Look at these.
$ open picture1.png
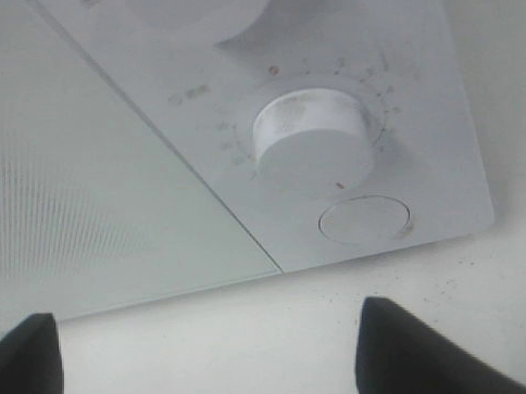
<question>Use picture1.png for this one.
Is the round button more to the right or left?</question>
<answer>Right.</answer>
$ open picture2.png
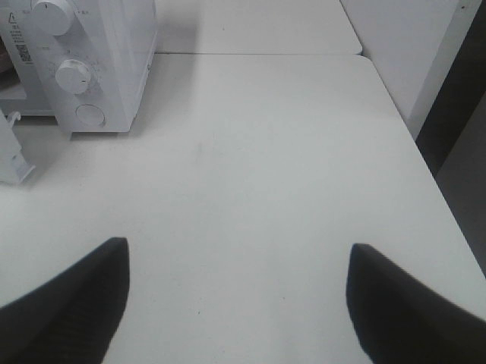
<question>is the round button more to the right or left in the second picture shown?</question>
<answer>Left.</answer>
